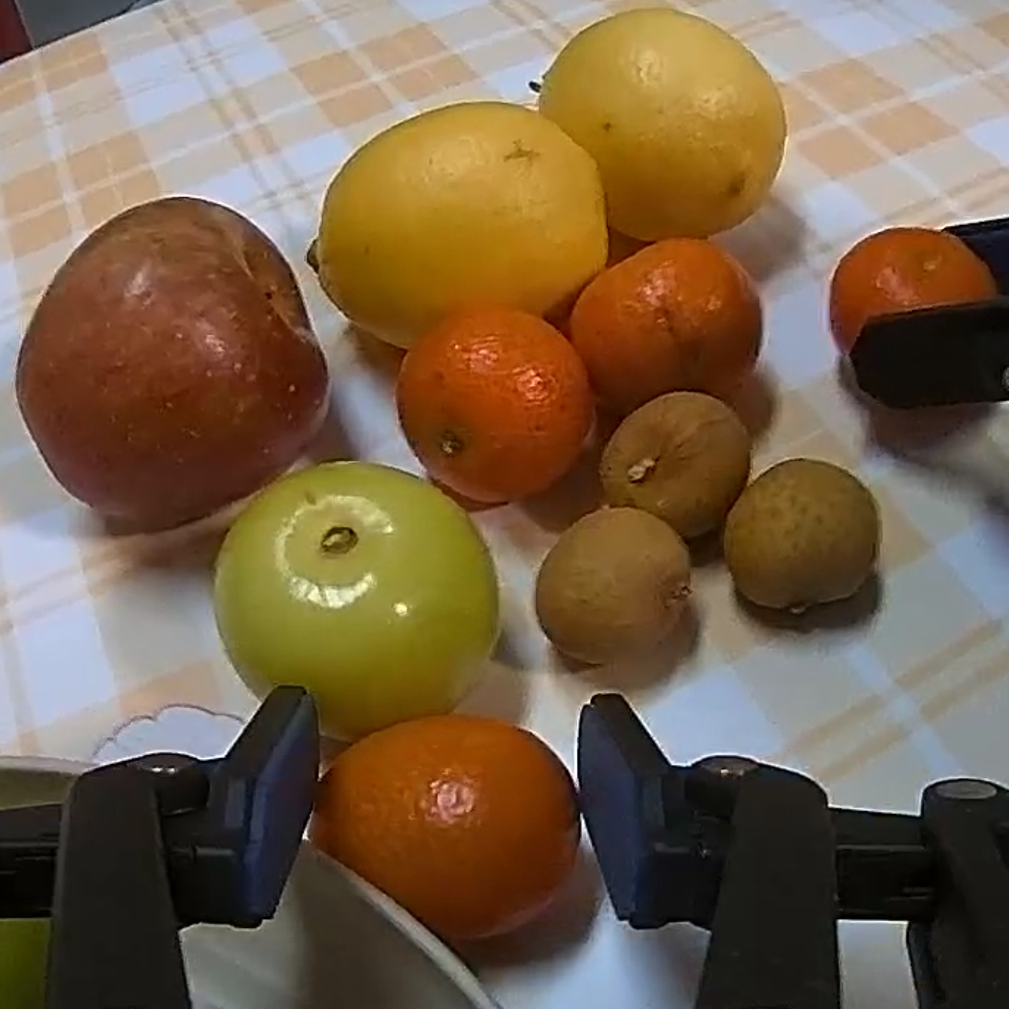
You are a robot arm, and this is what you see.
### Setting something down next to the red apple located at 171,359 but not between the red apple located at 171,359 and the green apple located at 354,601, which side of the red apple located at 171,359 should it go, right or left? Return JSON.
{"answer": "left"}

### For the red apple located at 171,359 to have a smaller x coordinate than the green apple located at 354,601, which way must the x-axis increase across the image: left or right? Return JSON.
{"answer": "right"}

